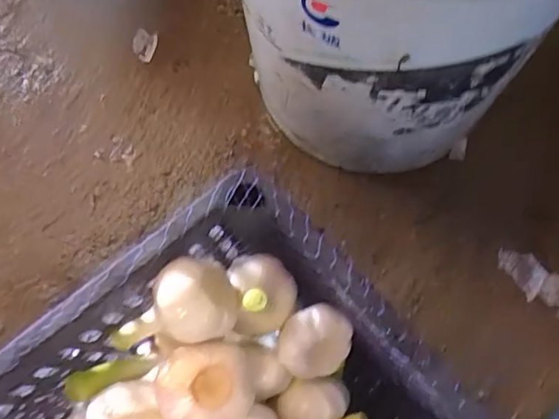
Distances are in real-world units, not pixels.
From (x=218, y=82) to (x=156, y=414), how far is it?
15.07 inches

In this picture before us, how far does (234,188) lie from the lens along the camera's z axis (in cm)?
36.1

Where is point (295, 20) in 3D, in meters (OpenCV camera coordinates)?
(0.012, -0.133, 0.389)

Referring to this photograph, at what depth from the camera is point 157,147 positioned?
2.051 feet

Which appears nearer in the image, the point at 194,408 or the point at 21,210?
the point at 194,408

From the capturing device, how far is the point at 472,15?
315mm

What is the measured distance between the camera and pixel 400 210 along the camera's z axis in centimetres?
58.6

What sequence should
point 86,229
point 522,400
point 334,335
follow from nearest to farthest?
point 334,335, point 522,400, point 86,229

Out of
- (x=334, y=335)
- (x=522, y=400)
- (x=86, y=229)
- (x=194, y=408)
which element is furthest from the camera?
(x=86, y=229)

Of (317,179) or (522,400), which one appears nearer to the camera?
(522,400)

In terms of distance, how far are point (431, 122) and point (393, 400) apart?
10.17 inches

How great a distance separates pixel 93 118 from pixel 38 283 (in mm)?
190

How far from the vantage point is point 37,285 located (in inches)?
23.34

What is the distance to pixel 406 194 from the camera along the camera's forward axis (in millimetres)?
589

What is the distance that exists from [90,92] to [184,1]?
16.2 cm

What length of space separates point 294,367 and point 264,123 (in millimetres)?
306

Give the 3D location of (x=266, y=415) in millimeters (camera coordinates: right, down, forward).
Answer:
(-9, 144, 388)

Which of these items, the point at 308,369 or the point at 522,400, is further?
the point at 522,400

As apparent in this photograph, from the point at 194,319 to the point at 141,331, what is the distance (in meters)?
0.05

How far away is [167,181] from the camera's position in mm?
609

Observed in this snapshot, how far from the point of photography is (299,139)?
0.59m

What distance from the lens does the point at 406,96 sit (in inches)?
16.88

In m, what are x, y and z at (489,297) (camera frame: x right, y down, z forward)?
(0.218, 0.092, 0.560)
